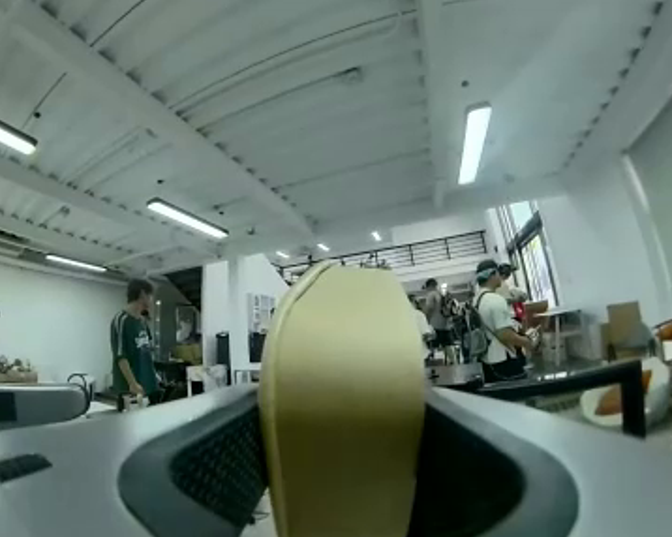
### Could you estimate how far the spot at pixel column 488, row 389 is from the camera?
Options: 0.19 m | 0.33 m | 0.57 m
0.57 m

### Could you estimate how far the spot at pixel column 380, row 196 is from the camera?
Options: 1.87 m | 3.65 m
3.65 m

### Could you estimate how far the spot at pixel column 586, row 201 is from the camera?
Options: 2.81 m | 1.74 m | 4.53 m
2.81 m

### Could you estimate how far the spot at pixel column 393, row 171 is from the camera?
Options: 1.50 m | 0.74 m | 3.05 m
3.05 m

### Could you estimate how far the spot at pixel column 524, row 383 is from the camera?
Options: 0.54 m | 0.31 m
0.54 m

